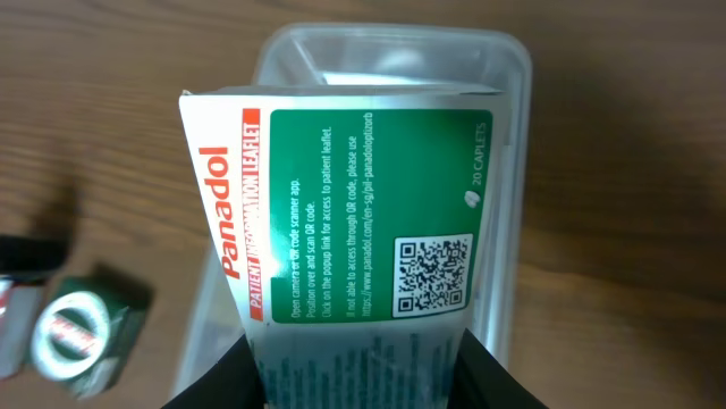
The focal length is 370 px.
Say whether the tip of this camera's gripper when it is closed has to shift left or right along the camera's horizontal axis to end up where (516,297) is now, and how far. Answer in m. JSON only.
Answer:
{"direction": "right", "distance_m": 0.101}

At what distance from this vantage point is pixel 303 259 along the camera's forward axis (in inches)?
2.44

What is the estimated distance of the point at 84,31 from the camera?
35.9 cm

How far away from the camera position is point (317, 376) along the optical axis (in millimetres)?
67

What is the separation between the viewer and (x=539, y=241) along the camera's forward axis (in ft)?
0.786

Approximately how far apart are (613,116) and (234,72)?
29.4cm

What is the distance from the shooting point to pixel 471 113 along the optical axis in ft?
0.195

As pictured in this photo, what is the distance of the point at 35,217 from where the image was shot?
316mm

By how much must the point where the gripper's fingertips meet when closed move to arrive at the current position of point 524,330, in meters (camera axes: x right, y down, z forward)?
(0.103, 0.045, 0.134)

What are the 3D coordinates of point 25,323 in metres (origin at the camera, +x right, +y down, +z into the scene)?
(-0.258, 0.093, 0.282)

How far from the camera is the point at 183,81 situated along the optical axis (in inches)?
12.69

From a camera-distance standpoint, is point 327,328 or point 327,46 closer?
point 327,328

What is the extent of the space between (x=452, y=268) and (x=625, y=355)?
22.2 centimetres

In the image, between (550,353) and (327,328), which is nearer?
(327,328)

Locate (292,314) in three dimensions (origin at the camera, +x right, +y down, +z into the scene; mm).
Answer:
(-12, 19, 64)

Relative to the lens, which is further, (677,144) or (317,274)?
(677,144)

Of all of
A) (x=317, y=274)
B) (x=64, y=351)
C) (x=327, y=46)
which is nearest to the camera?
(x=317, y=274)

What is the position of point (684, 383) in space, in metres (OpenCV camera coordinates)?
(0.185, 0.103, 0.208)

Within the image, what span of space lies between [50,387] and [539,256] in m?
0.368

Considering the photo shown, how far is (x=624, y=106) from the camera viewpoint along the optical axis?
0.250 m

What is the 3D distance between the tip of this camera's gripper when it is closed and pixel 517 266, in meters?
0.177

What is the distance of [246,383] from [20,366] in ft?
1.107

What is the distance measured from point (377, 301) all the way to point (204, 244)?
0.250 meters

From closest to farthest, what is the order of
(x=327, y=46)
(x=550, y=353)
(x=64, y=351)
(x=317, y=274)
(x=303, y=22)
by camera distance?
1. (x=317, y=274)
2. (x=327, y=46)
3. (x=550, y=353)
4. (x=64, y=351)
5. (x=303, y=22)

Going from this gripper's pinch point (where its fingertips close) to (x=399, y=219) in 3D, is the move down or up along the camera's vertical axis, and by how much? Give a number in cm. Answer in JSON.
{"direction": "up", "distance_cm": 3.2}

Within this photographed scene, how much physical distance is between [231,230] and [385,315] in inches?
1.19

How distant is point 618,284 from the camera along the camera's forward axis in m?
0.226
